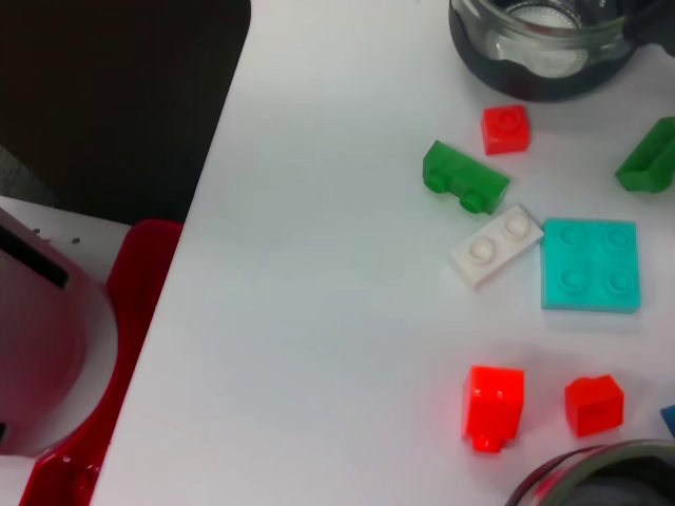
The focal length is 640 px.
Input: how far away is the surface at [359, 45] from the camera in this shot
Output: Its depth is about 10.9in.
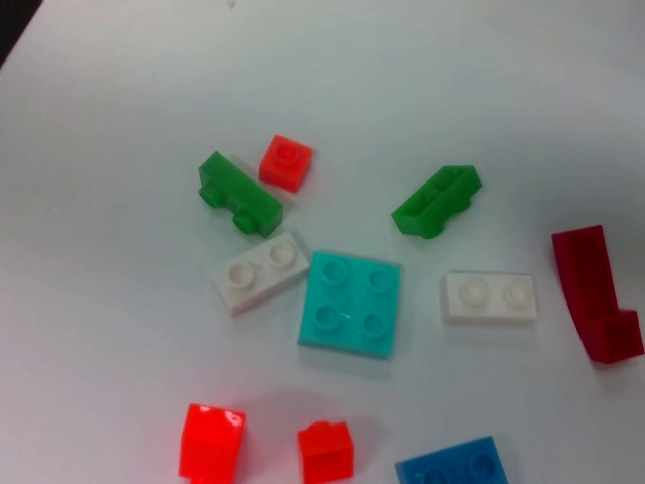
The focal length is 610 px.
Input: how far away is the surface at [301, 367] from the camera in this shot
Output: Its depth is about 8.1in.
